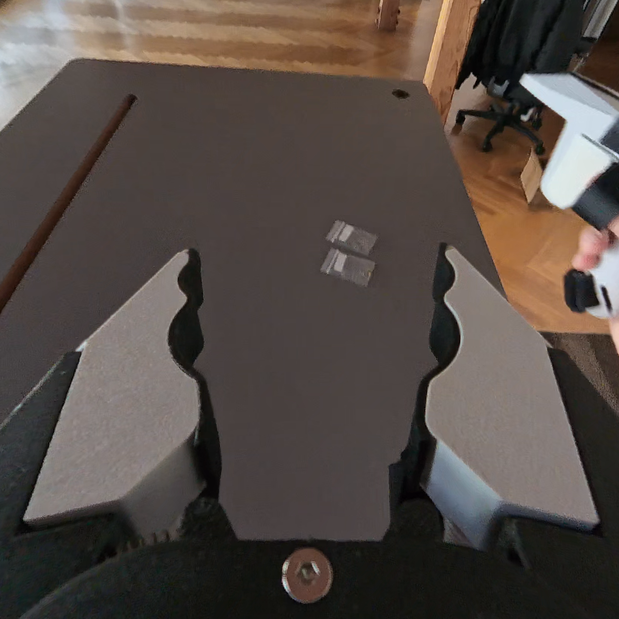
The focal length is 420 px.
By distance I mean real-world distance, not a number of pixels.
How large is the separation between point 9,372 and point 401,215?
50.4cm

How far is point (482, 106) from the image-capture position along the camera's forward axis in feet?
11.107

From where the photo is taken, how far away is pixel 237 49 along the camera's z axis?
382.7 centimetres

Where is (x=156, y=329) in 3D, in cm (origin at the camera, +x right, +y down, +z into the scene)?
(-3.5, 0.4, 9.6)

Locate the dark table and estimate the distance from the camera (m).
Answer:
(254, 138), 0.702 m

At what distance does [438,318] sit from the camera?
106mm

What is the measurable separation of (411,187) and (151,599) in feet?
2.158

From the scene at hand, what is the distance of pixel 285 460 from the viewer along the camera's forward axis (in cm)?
38.2

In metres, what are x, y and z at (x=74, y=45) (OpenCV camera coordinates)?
(-2.115, -2.406, 3.672)

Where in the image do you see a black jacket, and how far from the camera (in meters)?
(517, 46), 2.421 meters

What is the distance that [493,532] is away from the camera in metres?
0.064

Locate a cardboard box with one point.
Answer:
[532, 176]

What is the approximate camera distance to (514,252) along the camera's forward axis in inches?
89.35

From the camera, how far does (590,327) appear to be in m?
1.977

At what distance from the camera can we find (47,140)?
668 millimetres
